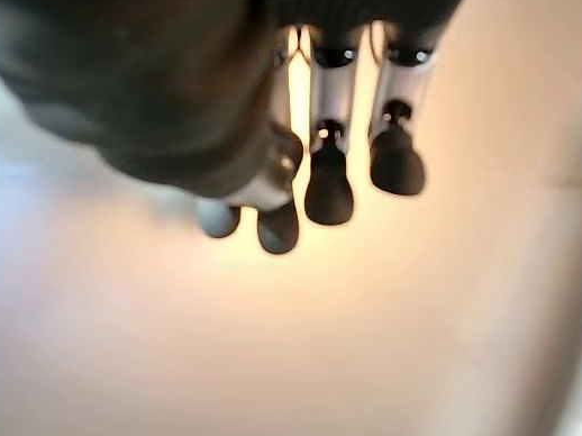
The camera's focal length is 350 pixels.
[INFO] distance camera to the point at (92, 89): 0.05 m
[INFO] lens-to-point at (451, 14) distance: 0.07 m
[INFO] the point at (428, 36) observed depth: 0.09 m
